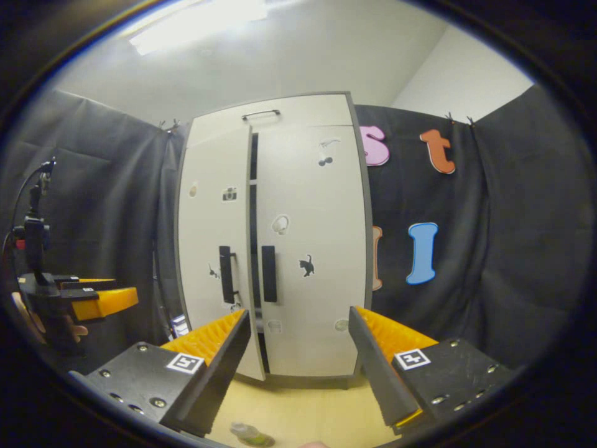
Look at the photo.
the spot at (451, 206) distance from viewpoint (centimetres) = 75.7
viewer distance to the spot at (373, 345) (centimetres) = 8.6
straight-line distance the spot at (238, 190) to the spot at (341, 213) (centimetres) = 23.5
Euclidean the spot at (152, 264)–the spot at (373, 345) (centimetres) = 105.4
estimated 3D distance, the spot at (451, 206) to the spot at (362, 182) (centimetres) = 65.9
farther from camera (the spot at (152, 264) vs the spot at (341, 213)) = spot at (152, 264)
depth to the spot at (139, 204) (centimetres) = 71.6
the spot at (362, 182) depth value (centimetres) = 45.2
